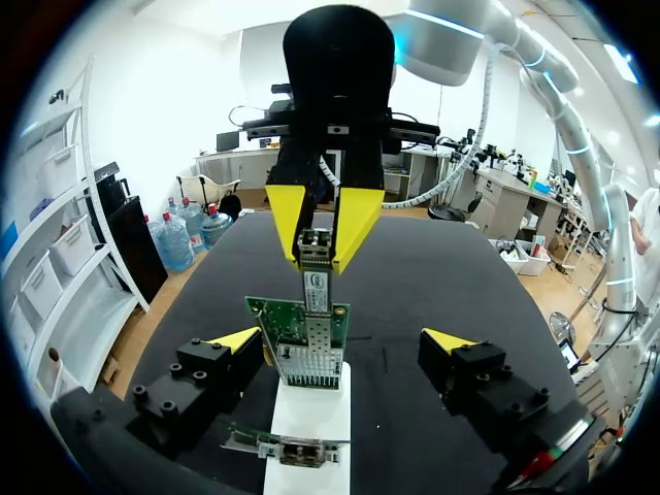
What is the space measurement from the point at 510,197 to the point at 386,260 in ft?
5.654

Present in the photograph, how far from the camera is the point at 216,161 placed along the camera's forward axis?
2.462 m

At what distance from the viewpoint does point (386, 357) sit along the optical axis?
24.7 cm

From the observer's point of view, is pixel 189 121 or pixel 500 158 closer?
pixel 500 158

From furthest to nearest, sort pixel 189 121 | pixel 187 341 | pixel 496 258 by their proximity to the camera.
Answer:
1. pixel 189 121
2. pixel 496 258
3. pixel 187 341

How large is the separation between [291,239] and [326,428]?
0.636ft

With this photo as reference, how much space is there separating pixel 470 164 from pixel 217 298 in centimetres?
222.8

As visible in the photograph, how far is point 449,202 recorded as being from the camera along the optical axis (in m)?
2.186

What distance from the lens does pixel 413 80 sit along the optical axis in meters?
2.006

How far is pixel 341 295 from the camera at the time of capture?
1.103 feet

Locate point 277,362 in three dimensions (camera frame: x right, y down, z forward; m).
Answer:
(-0.053, 0.094, 0.163)

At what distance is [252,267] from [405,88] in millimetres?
2881

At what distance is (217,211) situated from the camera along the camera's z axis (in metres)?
1.371

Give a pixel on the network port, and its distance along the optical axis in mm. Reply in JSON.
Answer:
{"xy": [319, 330], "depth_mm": 138}

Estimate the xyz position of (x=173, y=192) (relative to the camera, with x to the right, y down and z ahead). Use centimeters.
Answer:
(-176.3, -63.4, 173.5)

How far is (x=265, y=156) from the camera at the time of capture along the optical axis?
2647 mm

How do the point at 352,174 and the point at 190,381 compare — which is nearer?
the point at 190,381

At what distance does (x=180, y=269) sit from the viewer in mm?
1420
